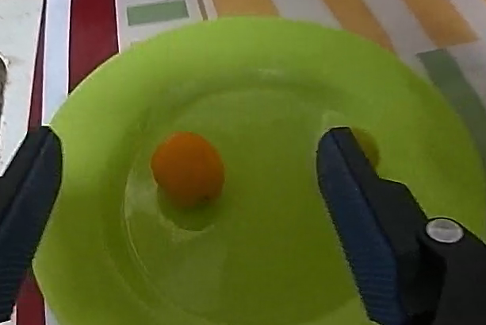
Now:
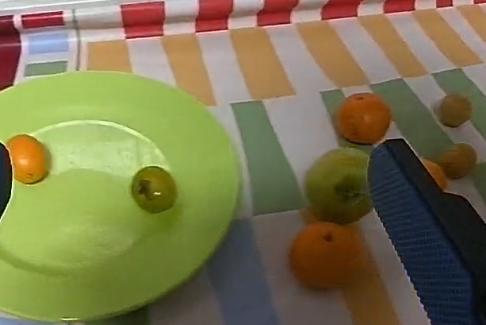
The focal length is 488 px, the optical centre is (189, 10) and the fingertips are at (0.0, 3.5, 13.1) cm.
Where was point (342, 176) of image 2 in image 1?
out of view
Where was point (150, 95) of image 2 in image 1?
[331, 49]
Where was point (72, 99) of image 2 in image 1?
[222, 60]
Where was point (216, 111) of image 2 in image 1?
[408, 64]
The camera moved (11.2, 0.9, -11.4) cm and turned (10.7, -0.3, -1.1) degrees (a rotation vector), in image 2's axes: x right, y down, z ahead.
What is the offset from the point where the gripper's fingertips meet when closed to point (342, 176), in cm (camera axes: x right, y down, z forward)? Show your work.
Same point in image 1: out of view, so can't triangulate
Estimated depth ≈ 27.1 cm
Right of the camera ≈ 9.2 cm
Down from the camera ≈ 9.9 cm
Offset = (right, down, depth) − fingertips = (9.2, 9.9, 27.1) − (0.0, 3.5, 13.1) = (9.2, 6.4, 14.0) cm
Would the fingertips close on that exact spot? no
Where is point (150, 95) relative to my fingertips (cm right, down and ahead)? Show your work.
Same point in image 1: (331, 49)
Lens distortion: small
With the camera's turn undone = (331, 49) rotated by (-10.7, 0.3, 1.1) degrees = (337, 146)
Disparity in x = 337 − 150 = 187 px
Pixels from centre = 337 − 189 = 148 px
Depth = (focal length × move right − pixels from centre × move ahead) ÷ disparity = (488 × 11.2 − 148 × (-11.4)) ÷ 187 = (5465.6 − (-1687.2)) ÷ 187 = 7152.8 ÷ 187 = 38.3 cm
Right of the camera = (x − centre x) × depth ÷ focal length = (150 − 189) × 38.3 ÷ 488 = -3.1 cm
Down from the camera = (y − centre y) × depth ÷ focal length = (95 − 10) × 38.3 ÷ 488 = 6.7 cm
Offset = (right, down, depth) − fingertips = (-3.1, 6.7, 38.3) − (0.0, 3.5, 13.1) = (-3.1, 3.2, 25.2) cm
Would the fingertips close on that exact spot? no
